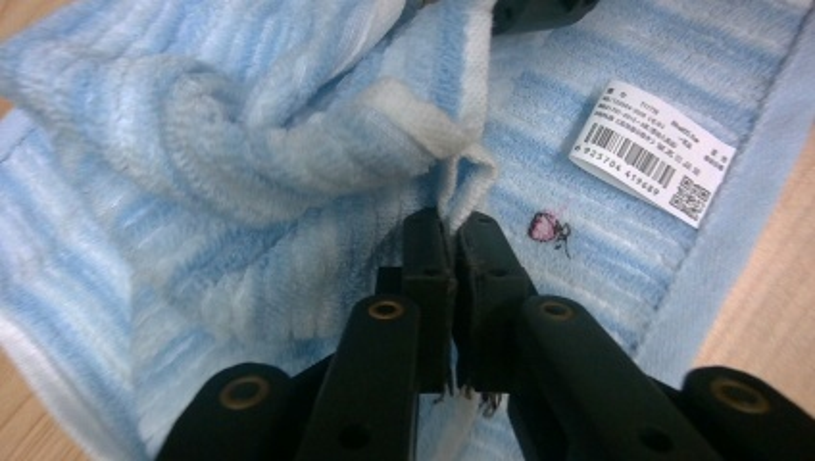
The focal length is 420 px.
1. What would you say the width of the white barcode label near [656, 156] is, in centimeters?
2.7 centimeters
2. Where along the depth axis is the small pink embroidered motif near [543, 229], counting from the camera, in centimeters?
11.9 centimeters
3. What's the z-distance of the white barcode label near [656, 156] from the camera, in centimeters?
11.0 centimeters
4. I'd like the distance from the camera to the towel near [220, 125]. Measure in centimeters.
9.3 centimeters
